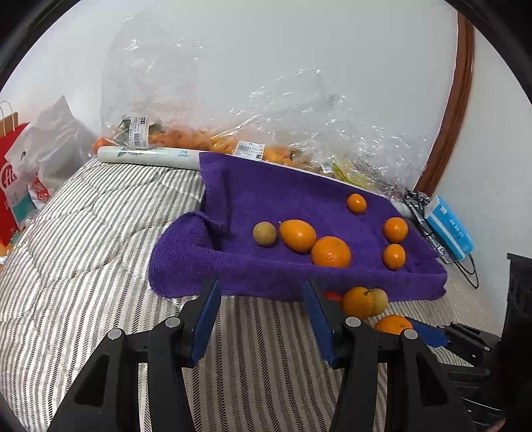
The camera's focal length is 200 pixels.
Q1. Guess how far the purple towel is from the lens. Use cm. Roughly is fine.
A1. 17 centimeters

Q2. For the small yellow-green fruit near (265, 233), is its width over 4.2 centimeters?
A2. No

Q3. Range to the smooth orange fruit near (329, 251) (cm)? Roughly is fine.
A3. 19 centimeters

